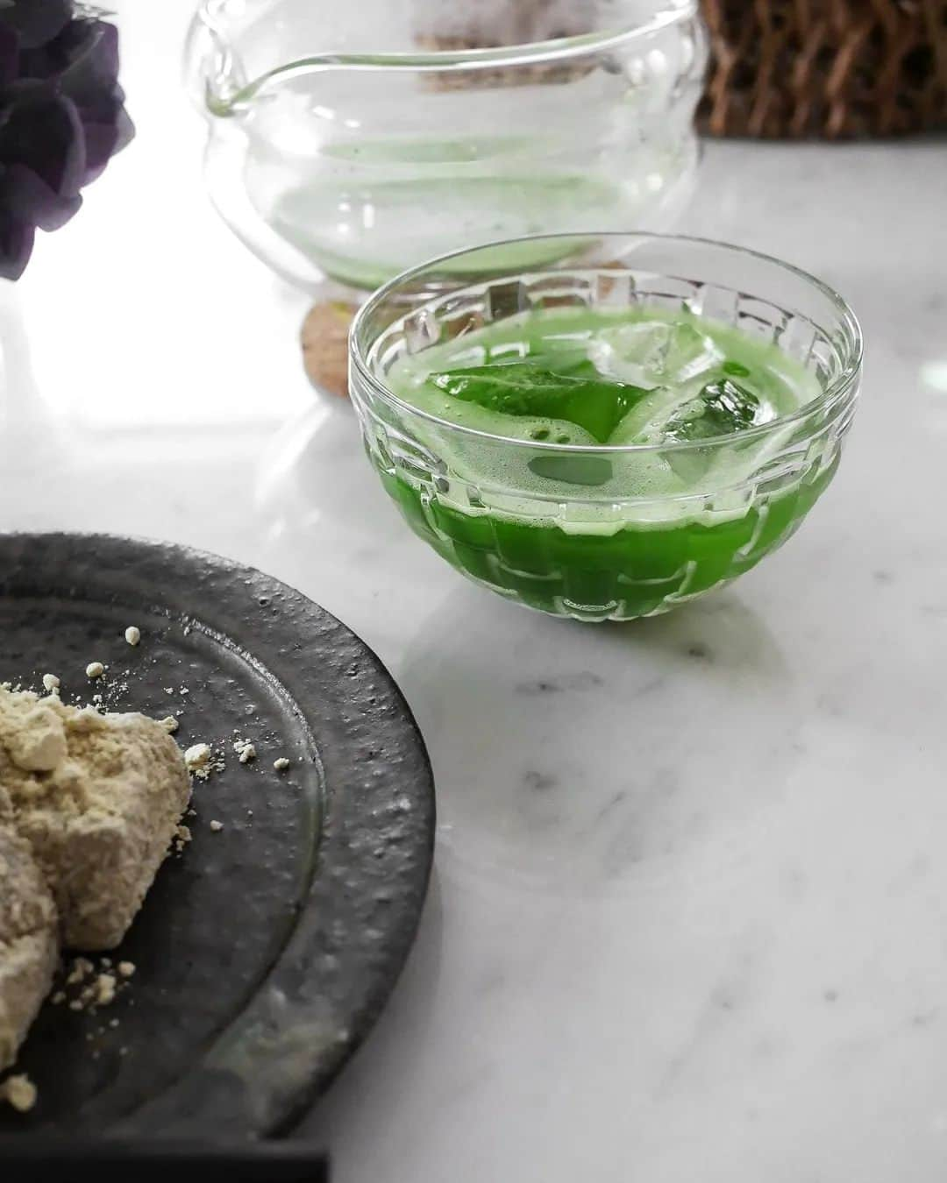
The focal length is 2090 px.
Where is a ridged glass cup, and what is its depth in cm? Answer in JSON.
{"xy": [612, 500], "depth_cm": 41.2}
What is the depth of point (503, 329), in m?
0.486
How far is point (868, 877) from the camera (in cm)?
39.4
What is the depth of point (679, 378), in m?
0.453
